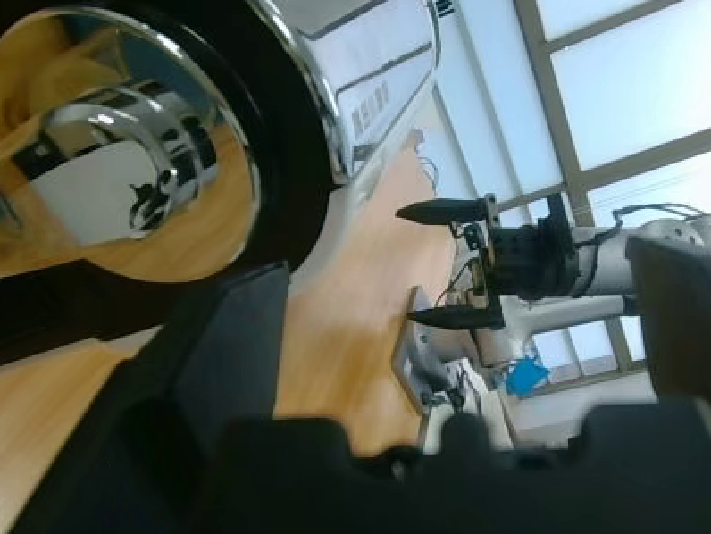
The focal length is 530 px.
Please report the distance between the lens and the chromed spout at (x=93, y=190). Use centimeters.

12.3

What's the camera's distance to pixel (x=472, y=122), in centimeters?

247.4

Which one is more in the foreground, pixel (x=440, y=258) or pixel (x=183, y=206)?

pixel (x=183, y=206)

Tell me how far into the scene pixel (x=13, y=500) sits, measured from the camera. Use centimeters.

24.9

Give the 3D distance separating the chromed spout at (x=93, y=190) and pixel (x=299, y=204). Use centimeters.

4.8

